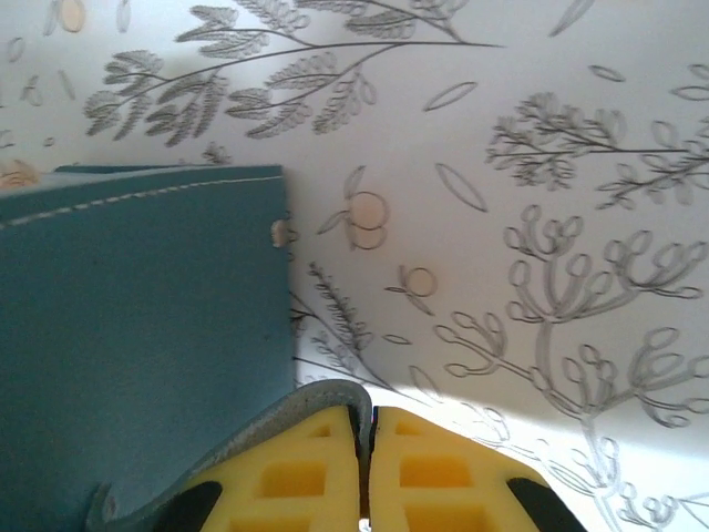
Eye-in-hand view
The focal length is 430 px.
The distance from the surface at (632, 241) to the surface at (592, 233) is 0.007 m.
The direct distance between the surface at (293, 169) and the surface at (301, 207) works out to 0.009 m.
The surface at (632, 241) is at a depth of 0.082 m.
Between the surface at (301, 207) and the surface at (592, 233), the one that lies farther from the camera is the surface at (301, 207).
